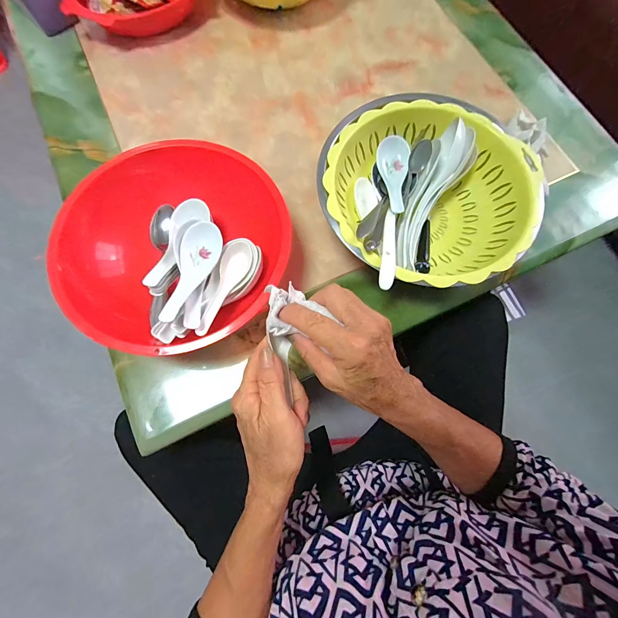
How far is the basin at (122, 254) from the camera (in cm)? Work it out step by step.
Opposite edges: (47, 248), (292, 248)
Actual size ≈ 27.7 cm
Apparent size = 292 - 47 = 245 px
Focal length ≈ 320 px
Depth = focal length · actual size / apparent size = 320 · 27.7 / 245 = 36.2 cm
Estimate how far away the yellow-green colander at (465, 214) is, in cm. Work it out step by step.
Opposite edges: (323, 188), (547, 188)
Actual size ≈ 28.2 cm
Apparent size = 547 - 323 = 224 px
Depth = focal length · actual size / apparent size = 320 · 28.2 / 224 = 40.3 cm
